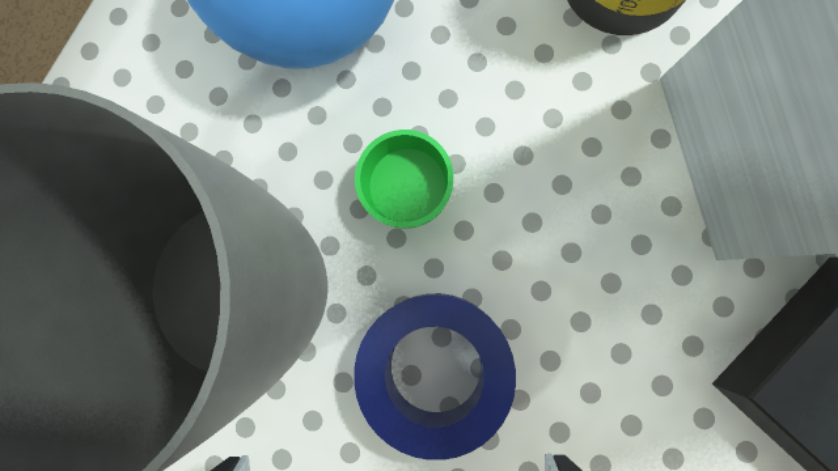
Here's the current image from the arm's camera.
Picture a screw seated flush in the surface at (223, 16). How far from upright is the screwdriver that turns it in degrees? 64°
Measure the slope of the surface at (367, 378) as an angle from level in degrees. 0°
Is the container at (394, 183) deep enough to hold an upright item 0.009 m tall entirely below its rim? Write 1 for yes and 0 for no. 1
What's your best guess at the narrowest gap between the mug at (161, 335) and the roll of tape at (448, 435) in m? 0.015 m
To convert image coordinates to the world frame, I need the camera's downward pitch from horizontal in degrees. 84°
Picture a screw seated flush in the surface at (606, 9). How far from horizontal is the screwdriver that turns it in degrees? 1°
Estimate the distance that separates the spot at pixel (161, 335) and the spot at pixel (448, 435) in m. 0.107 m
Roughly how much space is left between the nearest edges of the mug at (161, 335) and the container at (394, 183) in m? 0.020 m
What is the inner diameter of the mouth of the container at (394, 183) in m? 0.030 m
